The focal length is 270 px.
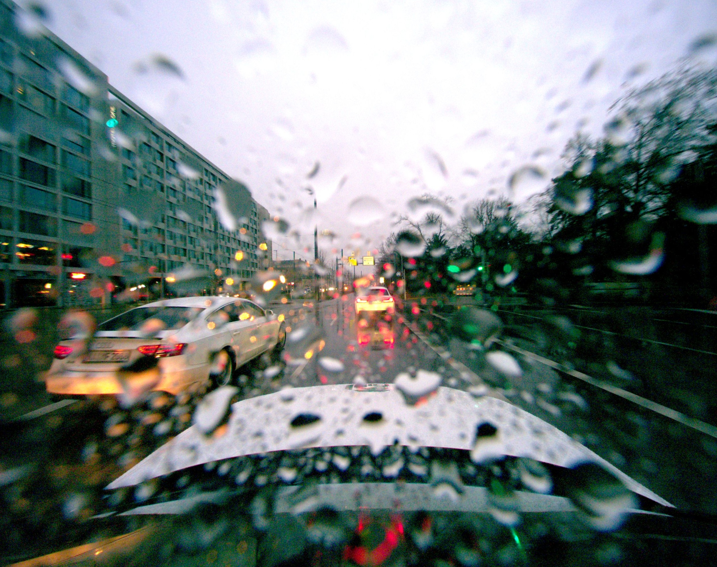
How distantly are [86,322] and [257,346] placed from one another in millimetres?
2634

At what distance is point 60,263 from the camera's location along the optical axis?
34918 mm

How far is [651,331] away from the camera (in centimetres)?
757

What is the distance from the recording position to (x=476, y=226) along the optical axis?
4903 cm

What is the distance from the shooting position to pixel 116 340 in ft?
9.04

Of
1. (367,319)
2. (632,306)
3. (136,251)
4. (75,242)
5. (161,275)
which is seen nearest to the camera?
(367,319)

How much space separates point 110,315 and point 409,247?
40.8m

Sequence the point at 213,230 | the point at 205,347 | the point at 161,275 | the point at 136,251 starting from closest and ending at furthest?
the point at 205,347 → the point at 136,251 → the point at 161,275 → the point at 213,230

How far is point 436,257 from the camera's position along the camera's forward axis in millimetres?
43753

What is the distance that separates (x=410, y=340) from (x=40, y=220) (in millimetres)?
48079

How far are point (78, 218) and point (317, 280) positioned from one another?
3742cm

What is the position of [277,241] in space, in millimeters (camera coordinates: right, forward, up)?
(-9636, 29846, 4488)

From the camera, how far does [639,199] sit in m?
32.4

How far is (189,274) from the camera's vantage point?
56620mm

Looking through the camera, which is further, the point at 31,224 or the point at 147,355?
the point at 31,224

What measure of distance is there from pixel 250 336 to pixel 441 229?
1925 inches

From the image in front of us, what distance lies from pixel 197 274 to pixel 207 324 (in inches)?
2564

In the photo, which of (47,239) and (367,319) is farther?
(47,239)

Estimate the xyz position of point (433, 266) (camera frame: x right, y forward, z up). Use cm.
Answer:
(1157, 4420, 252)

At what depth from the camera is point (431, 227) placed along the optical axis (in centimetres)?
5093

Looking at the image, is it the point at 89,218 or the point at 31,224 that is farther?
the point at 89,218

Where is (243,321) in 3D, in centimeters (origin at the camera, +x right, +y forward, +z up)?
(-212, 475, -68)

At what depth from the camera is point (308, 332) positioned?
26196 millimetres
